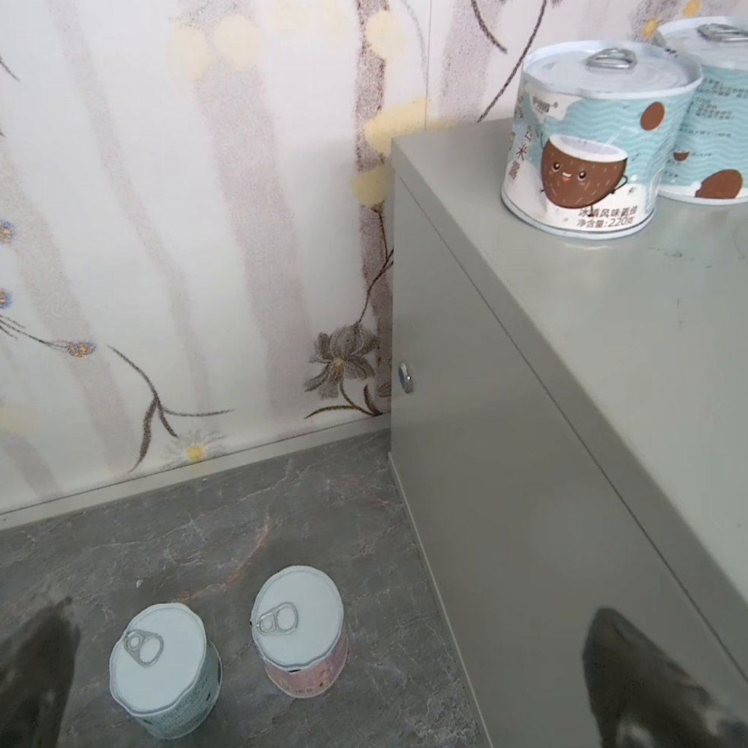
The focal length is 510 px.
[request] Can I get the width of the pink can at pixel column 297, row 617? A rough figure will do.
[reply] I'd put it at 3 in.
[request] which one closer to camera, the blue-label can at pixel column 602, row 94 or the pink can at pixel column 297, row 617?
[reply] That would be the blue-label can.
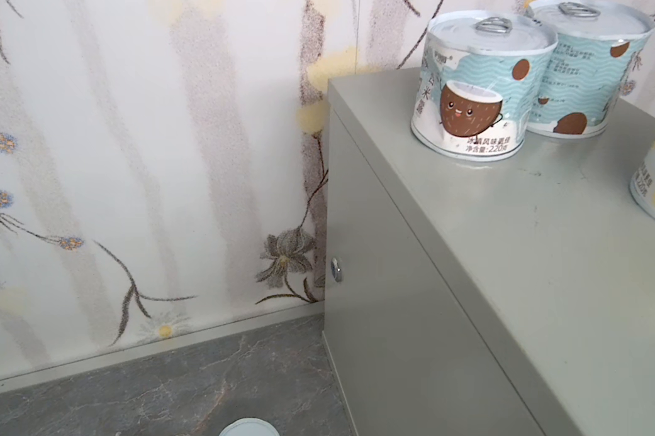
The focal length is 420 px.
[request] Can I get the width of the blue-label can at pixel column 485, row 59? A rough figure will do.
[reply] I'd put it at 3 in.
